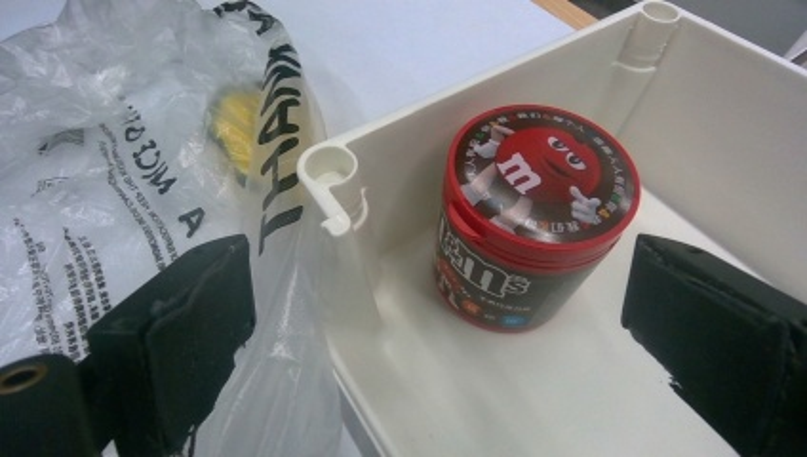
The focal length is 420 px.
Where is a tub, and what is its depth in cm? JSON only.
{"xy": [533, 219], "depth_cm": 12.6}
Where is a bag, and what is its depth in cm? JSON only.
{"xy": [103, 172], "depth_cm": 21.0}
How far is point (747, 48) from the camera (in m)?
0.173
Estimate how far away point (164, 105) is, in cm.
25.5
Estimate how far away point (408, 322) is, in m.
0.184
